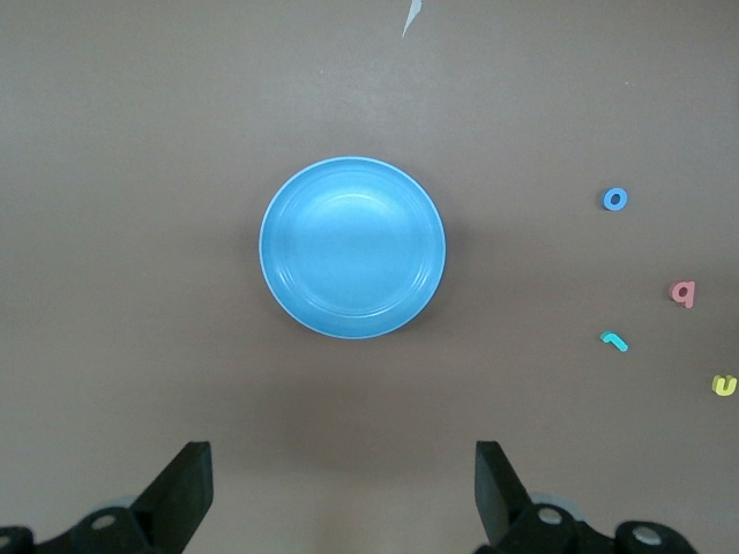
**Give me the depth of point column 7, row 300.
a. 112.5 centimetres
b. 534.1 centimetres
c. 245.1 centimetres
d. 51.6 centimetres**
d.

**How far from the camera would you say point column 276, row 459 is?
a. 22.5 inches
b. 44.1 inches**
a.

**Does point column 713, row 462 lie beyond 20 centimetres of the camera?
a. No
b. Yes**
b.

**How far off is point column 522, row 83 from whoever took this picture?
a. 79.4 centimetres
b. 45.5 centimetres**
b.

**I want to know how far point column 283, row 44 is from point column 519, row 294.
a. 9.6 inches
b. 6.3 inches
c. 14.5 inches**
c.

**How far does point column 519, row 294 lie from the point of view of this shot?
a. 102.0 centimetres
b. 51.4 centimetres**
b.

